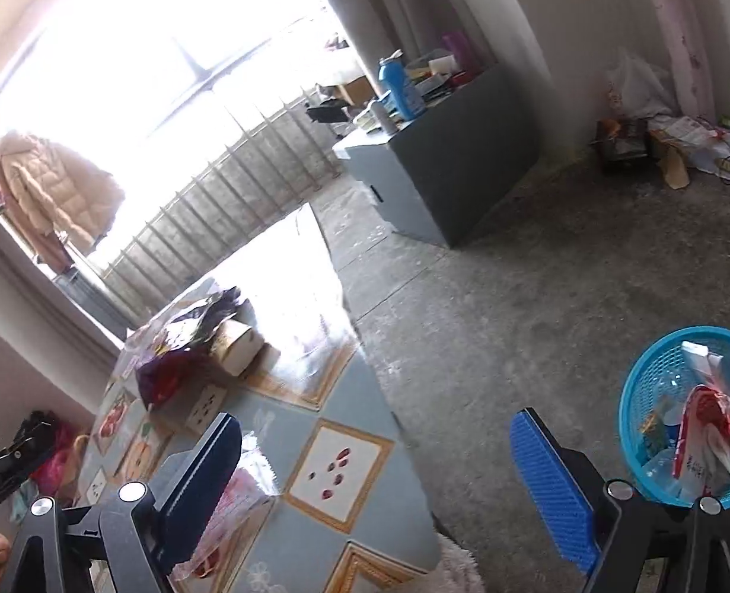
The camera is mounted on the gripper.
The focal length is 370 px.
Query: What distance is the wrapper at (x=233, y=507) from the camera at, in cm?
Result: 22.4 cm.
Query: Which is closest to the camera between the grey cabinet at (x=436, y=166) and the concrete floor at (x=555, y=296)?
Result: The concrete floor.
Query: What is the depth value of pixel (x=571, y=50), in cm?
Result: 85.7 cm.
